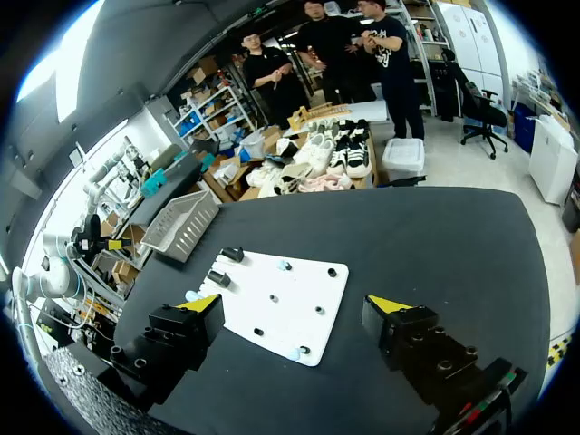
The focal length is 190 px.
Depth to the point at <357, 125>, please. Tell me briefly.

Relative to the camera, the point at <357, 125> sits at a depth of 39.9 in.

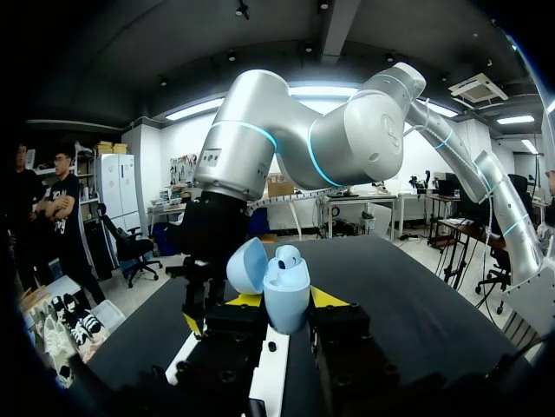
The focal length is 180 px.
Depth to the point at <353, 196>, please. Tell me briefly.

Relative to the camera, the point at <353, 196> sits at a depth of 86.2 in.

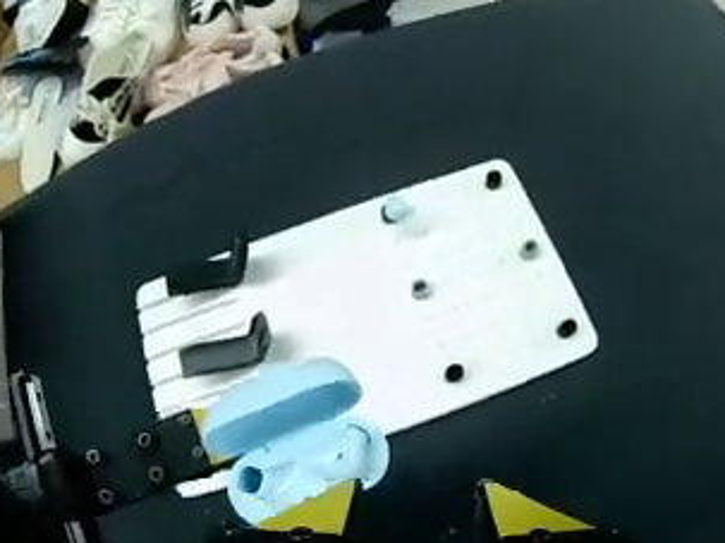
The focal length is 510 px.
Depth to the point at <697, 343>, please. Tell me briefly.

Relative to the camera, the point at <697, 343> sits at a depth of 11.9 in.

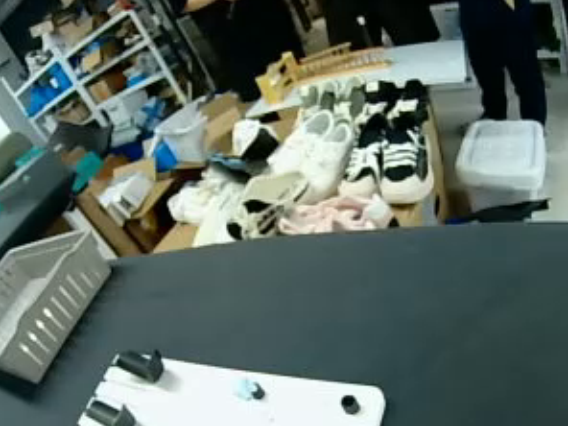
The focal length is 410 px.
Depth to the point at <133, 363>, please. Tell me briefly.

Relative to the camera, the point at <133, 363> sits at a depth of 13.8 in.

